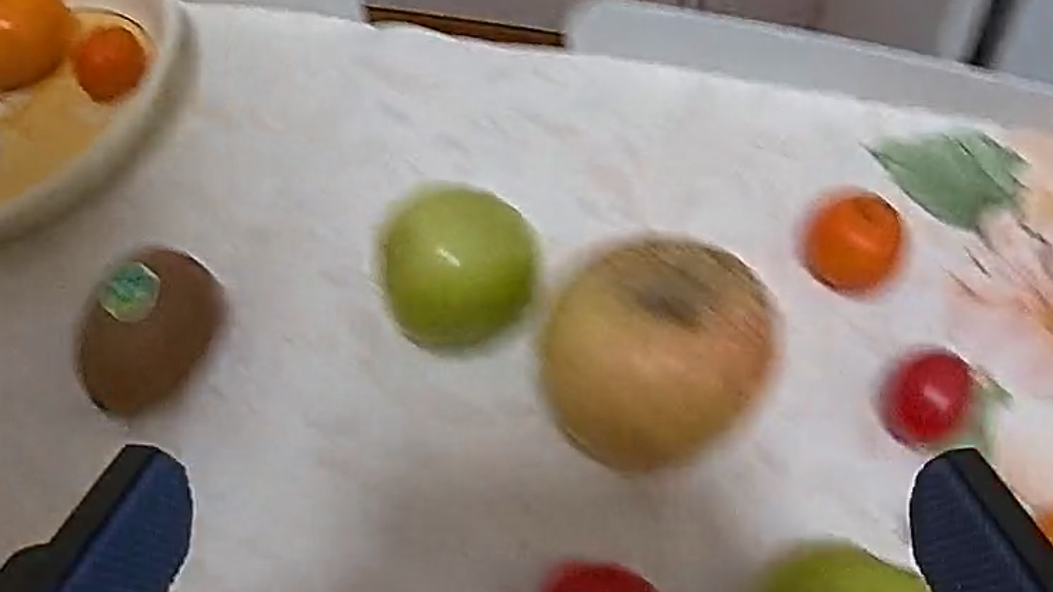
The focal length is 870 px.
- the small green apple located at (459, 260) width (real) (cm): 5.2
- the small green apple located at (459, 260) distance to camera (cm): 27.0
